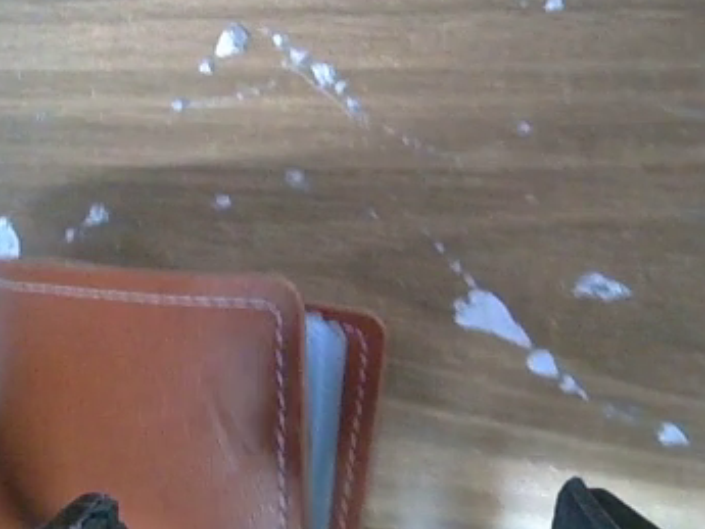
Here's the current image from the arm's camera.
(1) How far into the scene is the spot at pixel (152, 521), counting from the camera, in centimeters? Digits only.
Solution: 12.4
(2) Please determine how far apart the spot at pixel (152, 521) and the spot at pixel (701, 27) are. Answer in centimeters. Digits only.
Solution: 11.7
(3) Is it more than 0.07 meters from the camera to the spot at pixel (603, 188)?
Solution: Yep.
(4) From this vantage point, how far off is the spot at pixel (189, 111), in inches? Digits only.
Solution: 6.0
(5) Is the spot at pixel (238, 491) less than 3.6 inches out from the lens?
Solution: Nope.
